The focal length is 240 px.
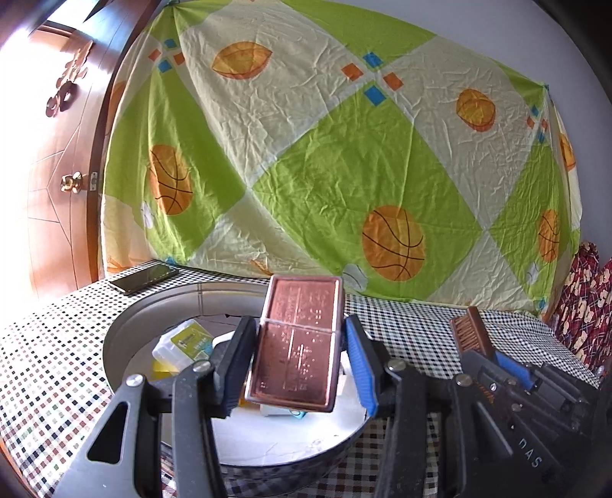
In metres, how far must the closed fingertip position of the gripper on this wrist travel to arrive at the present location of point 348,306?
0.344

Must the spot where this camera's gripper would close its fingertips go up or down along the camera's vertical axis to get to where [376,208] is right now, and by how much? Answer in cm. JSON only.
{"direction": "up", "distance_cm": 14.1}

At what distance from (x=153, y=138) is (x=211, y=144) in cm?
15.7

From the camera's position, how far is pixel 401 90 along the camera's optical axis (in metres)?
0.365

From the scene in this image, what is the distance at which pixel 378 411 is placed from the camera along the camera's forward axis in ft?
0.209

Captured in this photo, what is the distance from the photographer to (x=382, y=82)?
36.4 cm

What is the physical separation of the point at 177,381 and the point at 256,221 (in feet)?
1.462

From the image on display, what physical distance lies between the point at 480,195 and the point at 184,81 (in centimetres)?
75.9

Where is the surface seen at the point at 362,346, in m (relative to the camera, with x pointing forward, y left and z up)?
(0.091, -0.027, -0.035)

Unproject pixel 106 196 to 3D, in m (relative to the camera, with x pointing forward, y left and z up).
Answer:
(0.439, 0.505, 0.172)

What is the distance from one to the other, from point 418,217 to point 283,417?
436 millimetres

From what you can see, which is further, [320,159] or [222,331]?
[320,159]

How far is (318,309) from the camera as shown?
0.392 ft

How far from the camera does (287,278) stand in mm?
133

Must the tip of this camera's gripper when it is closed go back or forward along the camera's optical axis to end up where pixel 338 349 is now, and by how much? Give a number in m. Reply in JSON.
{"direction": "back", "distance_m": 0.025}

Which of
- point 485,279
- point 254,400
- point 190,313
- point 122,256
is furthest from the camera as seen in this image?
point 122,256

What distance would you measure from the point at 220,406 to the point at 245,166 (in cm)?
46.3

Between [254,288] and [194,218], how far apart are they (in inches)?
10.38

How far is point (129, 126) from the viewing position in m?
0.411

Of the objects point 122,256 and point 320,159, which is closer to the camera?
point 320,159

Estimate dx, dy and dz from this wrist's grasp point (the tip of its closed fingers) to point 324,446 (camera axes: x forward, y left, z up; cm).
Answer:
(2.1, -2.2, -12.1)

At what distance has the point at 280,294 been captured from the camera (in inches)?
5.01

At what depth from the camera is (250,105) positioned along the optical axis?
40.1 centimetres

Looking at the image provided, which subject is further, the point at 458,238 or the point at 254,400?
the point at 458,238

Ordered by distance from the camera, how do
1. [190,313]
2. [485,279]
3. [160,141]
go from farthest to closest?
[485,279]
[160,141]
[190,313]

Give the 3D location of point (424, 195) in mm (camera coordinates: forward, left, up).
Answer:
(423, -259, 138)

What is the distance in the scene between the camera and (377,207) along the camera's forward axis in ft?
1.445
